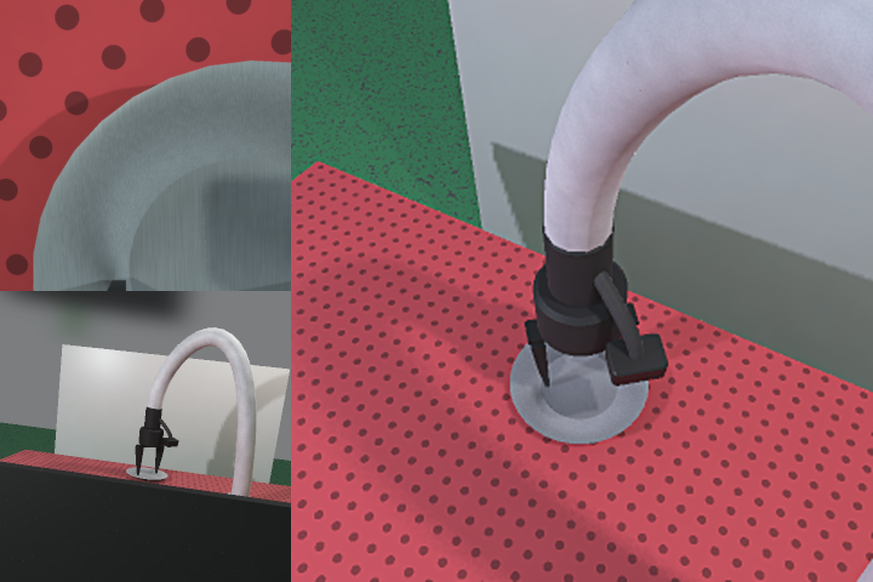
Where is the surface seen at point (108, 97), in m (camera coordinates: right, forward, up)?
(-0.013, 0.124, 0.017)

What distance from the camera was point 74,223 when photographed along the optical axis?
4.65 inches

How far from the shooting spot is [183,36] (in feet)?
0.398

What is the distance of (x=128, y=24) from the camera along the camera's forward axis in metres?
0.121

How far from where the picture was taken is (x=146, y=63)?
12.3 centimetres

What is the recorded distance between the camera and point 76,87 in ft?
0.407

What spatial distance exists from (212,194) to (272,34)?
6.0 cm

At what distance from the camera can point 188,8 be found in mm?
120

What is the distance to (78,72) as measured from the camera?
12.3 centimetres

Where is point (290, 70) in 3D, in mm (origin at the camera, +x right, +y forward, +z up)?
(46, 109, 24)

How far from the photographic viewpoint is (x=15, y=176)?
12.9 cm

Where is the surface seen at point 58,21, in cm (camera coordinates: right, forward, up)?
(-3.1, 12.1, 4.4)

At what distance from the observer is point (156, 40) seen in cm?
12.2
